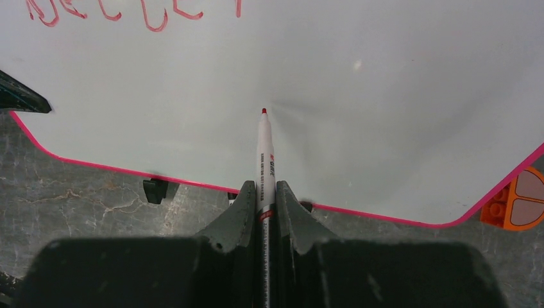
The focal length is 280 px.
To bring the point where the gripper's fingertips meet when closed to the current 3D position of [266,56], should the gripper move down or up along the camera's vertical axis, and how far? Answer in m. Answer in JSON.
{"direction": "up", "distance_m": 0.077}

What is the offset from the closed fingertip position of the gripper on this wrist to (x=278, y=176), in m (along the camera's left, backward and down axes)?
(-0.008, -0.097, 0.002)

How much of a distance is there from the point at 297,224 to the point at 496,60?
14.7cm

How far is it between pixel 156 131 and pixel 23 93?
0.105 m

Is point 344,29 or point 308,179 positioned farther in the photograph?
point 308,179

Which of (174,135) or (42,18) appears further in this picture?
(174,135)

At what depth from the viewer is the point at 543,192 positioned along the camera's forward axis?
25.5cm

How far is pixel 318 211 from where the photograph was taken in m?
0.290

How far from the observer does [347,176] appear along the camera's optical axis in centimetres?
23.2

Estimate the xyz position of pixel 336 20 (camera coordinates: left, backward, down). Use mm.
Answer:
(-35, -146, -71)

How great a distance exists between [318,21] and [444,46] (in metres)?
0.068

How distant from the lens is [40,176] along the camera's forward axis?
306 millimetres

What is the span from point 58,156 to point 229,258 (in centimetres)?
31.3

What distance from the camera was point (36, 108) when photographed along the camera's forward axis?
227mm

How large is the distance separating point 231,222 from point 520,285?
35.4cm

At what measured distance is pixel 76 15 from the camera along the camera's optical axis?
0.553 feet

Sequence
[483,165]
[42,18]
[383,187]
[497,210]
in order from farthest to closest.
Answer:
1. [497,210]
2. [383,187]
3. [483,165]
4. [42,18]

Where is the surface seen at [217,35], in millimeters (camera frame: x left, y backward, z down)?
(31, -163, -71)

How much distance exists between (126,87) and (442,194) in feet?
0.868

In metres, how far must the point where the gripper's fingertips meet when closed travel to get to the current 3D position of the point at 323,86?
0.074

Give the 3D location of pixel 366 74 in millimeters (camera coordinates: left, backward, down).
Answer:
(-57, -165, -48)

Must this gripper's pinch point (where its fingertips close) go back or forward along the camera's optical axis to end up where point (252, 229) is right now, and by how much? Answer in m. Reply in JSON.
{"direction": "back", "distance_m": 0.057}

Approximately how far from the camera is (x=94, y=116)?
23.1 cm

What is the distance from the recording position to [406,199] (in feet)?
0.796

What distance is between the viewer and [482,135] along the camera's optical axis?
0.598ft

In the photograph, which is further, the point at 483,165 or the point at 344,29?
the point at 483,165

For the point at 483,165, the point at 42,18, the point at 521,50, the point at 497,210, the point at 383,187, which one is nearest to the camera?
the point at 521,50
